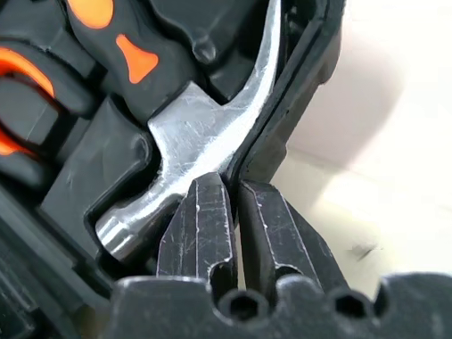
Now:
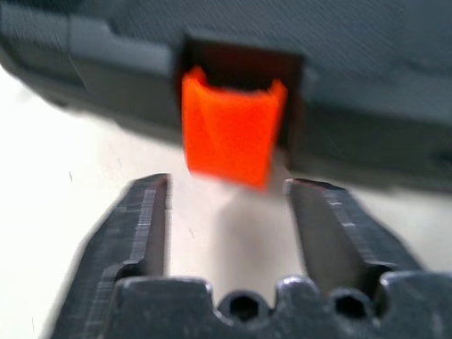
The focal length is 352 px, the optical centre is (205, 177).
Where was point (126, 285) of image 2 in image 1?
on the gripper
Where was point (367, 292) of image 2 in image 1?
on the gripper
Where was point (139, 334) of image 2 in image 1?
on the gripper
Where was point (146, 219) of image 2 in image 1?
moved
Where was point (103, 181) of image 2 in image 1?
out of view
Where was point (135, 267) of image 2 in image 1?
on the gripper
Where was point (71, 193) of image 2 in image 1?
out of view
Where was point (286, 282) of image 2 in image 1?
on the gripper
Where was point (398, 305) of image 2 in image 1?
on the gripper
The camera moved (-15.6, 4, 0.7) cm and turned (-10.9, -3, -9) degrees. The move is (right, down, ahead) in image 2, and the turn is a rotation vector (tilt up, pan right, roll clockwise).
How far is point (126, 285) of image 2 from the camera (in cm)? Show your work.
Match in image 1: it moves with the camera, so can't triangulate
Depth by eye ≈ 5.9 cm
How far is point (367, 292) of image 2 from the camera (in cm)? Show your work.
Match in image 1: it moves with the camera, so can't triangulate
Depth by eye ≈ 6.5 cm
